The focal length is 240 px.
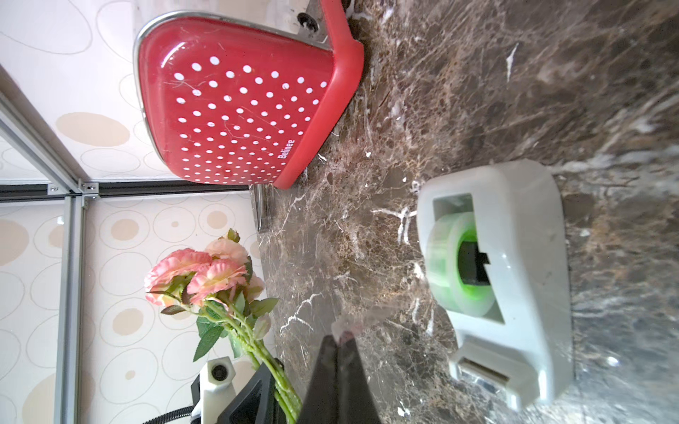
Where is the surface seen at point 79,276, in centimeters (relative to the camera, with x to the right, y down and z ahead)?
(-60.6, 14.3, 55.5)

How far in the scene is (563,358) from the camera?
0.397ft

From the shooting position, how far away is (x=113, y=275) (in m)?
0.60

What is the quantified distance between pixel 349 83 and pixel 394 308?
0.700 ft

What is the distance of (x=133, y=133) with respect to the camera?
517 millimetres

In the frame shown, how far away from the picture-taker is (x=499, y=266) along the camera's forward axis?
0.361ft

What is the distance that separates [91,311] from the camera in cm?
56.0

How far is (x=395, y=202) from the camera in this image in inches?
8.95

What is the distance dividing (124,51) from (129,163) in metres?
0.32

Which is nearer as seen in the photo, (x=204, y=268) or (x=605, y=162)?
(x=605, y=162)

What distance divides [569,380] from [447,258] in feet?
0.28

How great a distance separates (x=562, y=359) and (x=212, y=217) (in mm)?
819

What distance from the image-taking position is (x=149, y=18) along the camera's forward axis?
168 mm

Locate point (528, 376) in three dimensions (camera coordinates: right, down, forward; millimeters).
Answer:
(93, 76, 116)

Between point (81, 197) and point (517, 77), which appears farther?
point (81, 197)

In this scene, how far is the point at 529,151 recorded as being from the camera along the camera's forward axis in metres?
0.14

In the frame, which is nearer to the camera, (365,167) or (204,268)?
(365,167)

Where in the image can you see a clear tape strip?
(361, 317)
